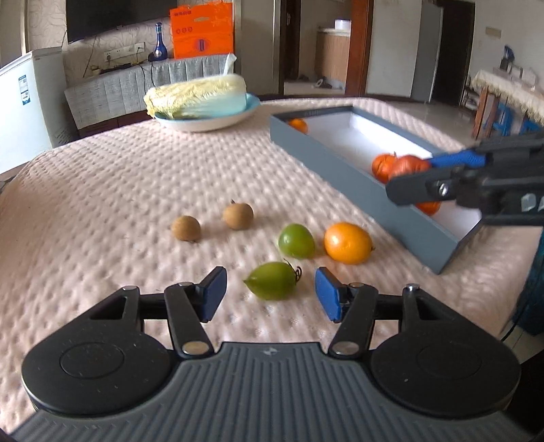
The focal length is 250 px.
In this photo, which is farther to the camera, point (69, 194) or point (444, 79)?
point (444, 79)

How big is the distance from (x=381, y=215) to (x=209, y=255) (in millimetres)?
159

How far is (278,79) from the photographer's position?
2.04 m

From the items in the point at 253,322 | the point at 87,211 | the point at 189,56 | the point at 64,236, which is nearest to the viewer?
the point at 253,322

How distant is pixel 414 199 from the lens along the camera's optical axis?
0.13 m

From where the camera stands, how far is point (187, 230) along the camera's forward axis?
0.674 ft

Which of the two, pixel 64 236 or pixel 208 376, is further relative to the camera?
pixel 64 236

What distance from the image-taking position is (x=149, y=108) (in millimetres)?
414

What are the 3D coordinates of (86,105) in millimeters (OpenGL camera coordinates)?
(-1256, 731, -1270)

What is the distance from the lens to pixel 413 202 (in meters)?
0.13

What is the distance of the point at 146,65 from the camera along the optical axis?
4.328 feet

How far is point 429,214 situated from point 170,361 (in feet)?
0.85

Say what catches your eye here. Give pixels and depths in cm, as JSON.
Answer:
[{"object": "plate", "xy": [245, 113], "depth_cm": 40.7}, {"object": "bumpy pink cloth", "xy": [101, 177], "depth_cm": 29.9}, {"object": "green fruit", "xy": [272, 280], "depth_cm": 16.0}, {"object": "yellow-orange fruit", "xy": [347, 243], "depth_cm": 18.3}]

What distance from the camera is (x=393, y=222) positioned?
213 millimetres

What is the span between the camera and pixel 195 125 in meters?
0.38

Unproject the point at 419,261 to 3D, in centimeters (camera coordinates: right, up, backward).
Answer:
(13.1, -4.2, -19.4)

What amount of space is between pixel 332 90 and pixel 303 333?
9.967 feet

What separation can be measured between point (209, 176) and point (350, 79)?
2.76 meters
